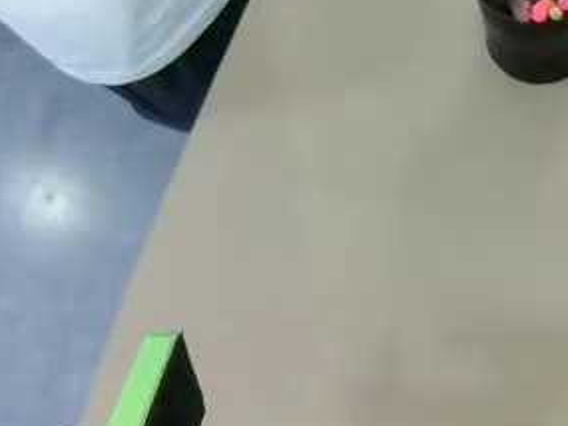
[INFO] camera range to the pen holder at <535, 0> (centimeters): 42
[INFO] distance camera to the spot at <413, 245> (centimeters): 52
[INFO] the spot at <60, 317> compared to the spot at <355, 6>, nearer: spot at <355, 6>
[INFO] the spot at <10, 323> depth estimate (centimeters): 184
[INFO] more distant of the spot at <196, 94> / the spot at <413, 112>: spot at <196, 94>
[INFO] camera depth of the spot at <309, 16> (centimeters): 59
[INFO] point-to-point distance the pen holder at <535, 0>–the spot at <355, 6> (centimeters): 19
